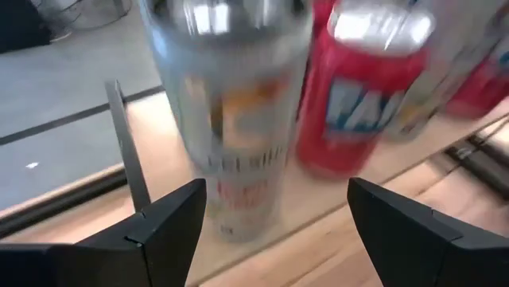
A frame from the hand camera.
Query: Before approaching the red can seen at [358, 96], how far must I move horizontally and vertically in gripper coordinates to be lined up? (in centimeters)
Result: right 4.7, up 3.2
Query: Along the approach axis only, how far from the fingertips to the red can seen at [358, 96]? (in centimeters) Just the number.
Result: 4.8
